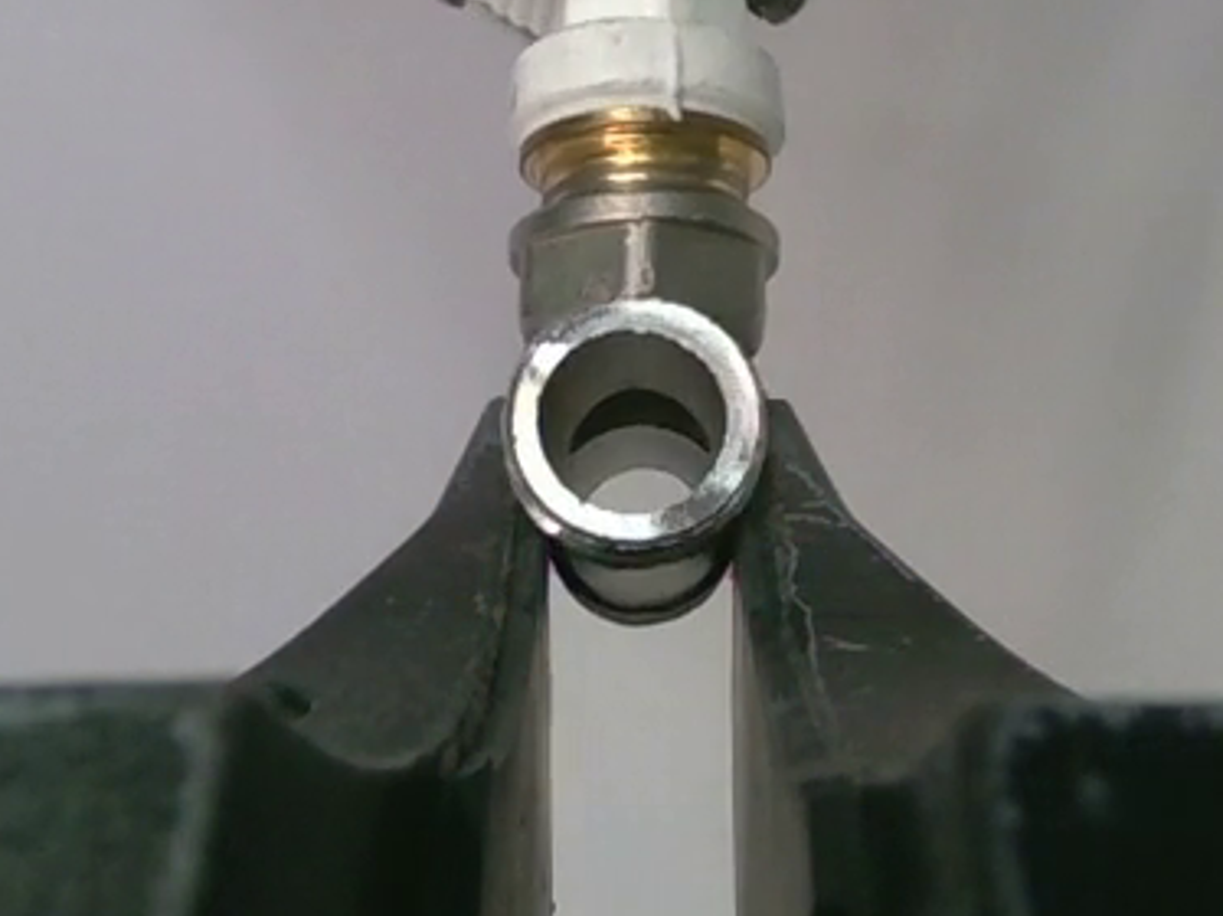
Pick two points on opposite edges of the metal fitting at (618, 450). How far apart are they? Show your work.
Real span ~ 2.1 cm
Edges: (509, 407), (747, 501)
Span in pixels = sqrt((747 - 509)**2 + (501 - 407)**2) = 256 px
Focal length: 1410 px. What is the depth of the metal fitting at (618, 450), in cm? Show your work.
Depth = focal length * real span / span in pixels = 1410 * 2.1 / 256 = 11.6 cm
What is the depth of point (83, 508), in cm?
65.8
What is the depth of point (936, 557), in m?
0.454
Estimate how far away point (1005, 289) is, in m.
0.451
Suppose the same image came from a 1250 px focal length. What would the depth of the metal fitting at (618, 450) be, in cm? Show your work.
Depth = focal length * real span / span in pixels = 1250 * 2.1 / 256 = 10.3 cm
